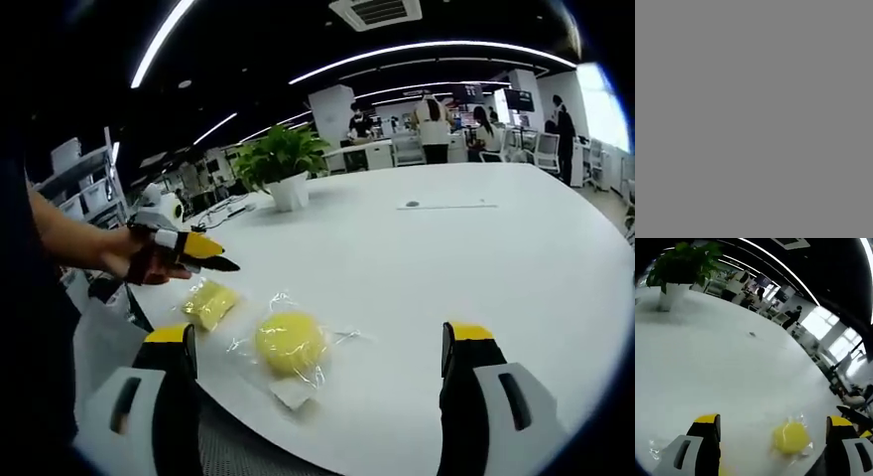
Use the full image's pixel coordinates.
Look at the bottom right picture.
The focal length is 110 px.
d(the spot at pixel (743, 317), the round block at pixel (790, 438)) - 27.9 inches
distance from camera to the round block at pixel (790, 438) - 6.0 inches
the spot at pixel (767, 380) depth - 12.7 inches
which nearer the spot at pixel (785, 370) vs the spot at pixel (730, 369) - The spot at pixel (730, 369)
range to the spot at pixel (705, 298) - 25.0 inches
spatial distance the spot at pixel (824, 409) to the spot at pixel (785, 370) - 10.5 inches
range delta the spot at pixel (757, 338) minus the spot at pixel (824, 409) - 7.2 inches
